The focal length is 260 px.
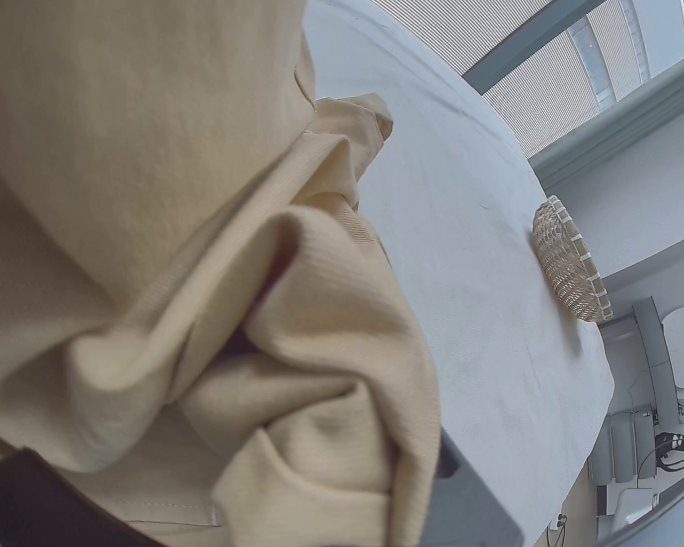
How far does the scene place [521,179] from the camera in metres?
0.605

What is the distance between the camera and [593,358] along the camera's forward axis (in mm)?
459

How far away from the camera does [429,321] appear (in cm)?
18.7

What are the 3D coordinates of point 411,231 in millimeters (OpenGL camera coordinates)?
(59, 36, -212)

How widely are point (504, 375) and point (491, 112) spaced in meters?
1.174

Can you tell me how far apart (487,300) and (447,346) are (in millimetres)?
95

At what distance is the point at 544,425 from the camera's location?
0.228 m

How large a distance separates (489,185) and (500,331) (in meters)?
0.274

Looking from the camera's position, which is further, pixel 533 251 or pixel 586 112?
pixel 586 112

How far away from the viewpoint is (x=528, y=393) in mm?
230

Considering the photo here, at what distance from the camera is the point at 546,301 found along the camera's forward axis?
341 millimetres

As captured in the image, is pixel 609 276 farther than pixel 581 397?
Yes

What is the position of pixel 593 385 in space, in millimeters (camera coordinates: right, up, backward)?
(575, -286, -407)

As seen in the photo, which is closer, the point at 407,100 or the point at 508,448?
the point at 508,448

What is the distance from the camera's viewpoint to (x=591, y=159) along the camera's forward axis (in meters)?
1.102

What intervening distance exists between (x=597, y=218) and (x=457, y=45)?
1.417 m

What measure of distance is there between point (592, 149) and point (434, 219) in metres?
1.835

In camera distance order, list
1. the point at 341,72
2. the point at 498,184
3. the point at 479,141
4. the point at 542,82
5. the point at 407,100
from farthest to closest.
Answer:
the point at 542,82 > the point at 479,141 > the point at 498,184 > the point at 407,100 > the point at 341,72

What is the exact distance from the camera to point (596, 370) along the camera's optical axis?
454 millimetres

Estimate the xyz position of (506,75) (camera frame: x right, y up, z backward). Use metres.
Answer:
(0.795, 0.978, -0.879)

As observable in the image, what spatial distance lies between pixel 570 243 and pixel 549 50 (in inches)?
49.17

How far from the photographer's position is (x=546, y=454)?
212 mm

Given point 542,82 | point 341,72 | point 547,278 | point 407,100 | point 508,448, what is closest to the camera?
point 508,448
